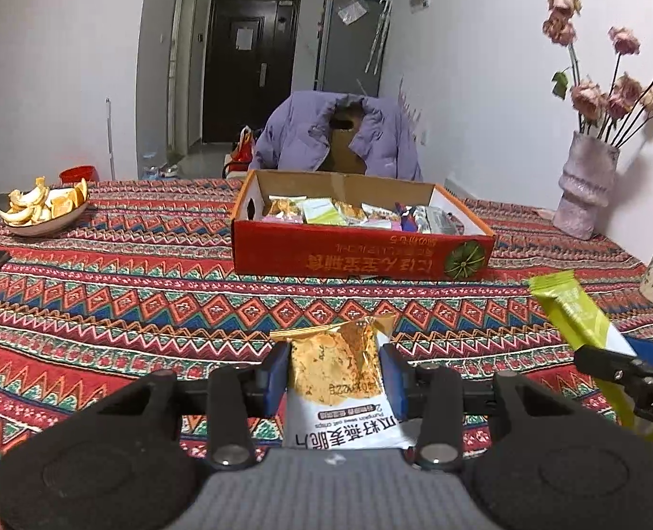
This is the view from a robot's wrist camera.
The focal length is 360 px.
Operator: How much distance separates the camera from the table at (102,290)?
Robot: 0.354m
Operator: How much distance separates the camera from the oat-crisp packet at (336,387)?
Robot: 0.126m
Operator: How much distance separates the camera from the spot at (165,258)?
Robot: 0.429m
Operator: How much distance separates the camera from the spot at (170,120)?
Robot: 3.265m
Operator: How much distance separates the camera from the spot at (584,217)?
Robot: 0.653m
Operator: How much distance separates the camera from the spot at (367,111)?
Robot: 1.242m
